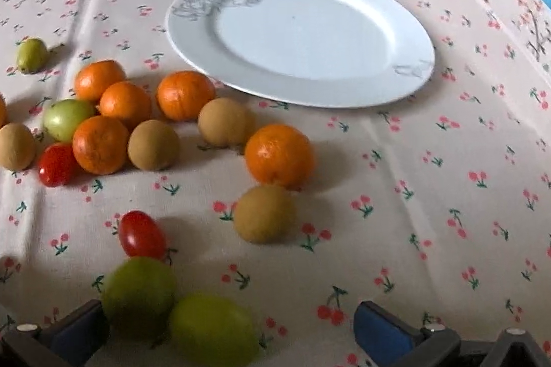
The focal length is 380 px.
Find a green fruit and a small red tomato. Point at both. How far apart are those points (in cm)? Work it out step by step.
Green fruit: at (212, 331), depth: about 13.2 cm
Small red tomato: at (142, 238), depth: about 16.3 cm
Offset across the image: about 4.6 cm
Depth offset = 16.3 - 13.2 = 3.1 cm
Total distance = sqrt(offset across the image^2 + depth offset^2) = sqrt(4.6^2 + 3.1^2) = 5.5 cm
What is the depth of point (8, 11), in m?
0.311
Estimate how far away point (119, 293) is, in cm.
12.7
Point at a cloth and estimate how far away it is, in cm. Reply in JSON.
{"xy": [479, 203], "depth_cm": 18.7}
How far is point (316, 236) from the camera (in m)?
0.180
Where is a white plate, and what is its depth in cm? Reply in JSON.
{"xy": [291, 35], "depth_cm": 26.0}
